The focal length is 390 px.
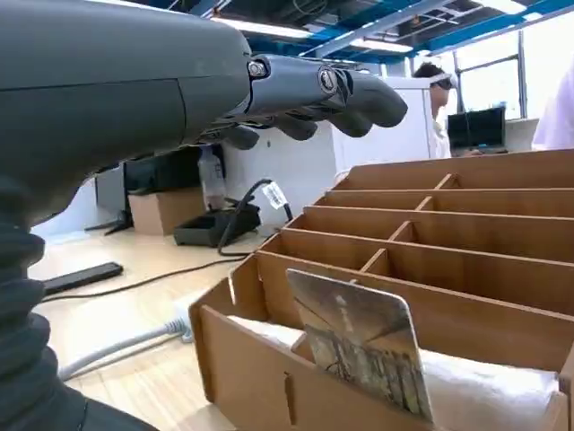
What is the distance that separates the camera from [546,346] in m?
0.124

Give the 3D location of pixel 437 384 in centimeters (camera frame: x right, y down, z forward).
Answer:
(5.1, 5.8, 13.0)

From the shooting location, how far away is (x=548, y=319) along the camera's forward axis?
12.2cm

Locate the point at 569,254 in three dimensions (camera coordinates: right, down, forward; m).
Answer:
(0.117, 0.016, 0.156)

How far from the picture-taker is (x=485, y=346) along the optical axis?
141mm

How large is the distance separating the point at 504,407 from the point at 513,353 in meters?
0.027

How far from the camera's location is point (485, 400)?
118 mm

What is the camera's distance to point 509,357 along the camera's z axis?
135 millimetres

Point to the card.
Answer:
(362, 355)

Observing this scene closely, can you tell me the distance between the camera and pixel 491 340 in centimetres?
13.9

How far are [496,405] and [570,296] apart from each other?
0.176ft

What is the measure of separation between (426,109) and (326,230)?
424mm

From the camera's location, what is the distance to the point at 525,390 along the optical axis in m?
0.113

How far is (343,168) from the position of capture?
1.684ft
